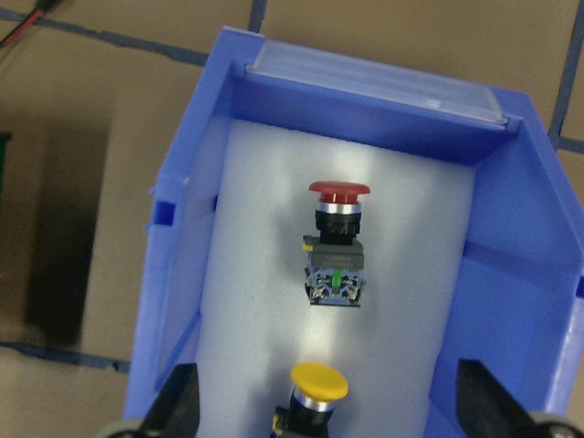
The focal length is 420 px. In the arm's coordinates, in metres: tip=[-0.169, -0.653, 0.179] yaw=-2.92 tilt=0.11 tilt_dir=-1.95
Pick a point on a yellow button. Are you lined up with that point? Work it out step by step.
Yellow button: at (317, 380)
Going straight down, the gripper lands at: (299, 297)
Offset right in the picture ≈ 0.009 m
Offset up in the picture ≈ -0.050 m
Picture right, in the arm's axes = (cos(yaw), sin(yaw)) = (cos(-2.92), sin(-2.92)) = (-0.976, -0.220)
Picture up, in the arm's axes = (-sin(yaw), cos(yaw)) = (0.220, -0.976)
Move = offset right × picture right + offset up × picture up = 0.009 × (-0.976, -0.220) + (-0.050) × (0.220, -0.976) = (-0.020, 0.047) m
Target = tip + move = (-0.169, -0.653) + (-0.020, 0.047) = (-0.189, -0.606) m
Length of the move = √((-0.020)² + 0.047²) = 0.051 m
Lined up (within 0.02 m)? 0.051 ≥ 0.02, so no
